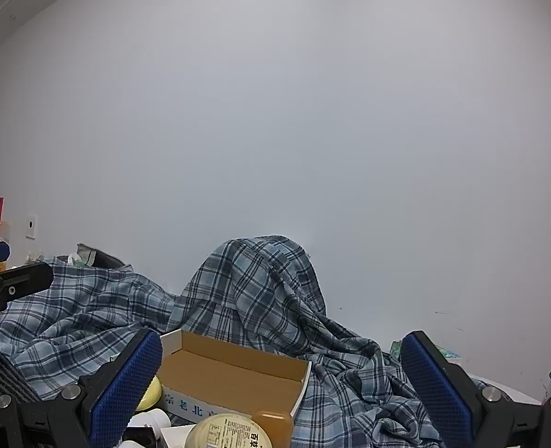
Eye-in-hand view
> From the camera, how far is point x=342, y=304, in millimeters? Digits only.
629
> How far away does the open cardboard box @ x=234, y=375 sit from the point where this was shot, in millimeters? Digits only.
399
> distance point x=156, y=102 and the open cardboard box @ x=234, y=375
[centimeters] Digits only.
76.5
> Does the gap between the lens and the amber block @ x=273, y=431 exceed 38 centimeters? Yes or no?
No
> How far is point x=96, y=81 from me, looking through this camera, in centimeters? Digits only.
81.1
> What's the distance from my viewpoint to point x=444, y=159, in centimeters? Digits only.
61.4
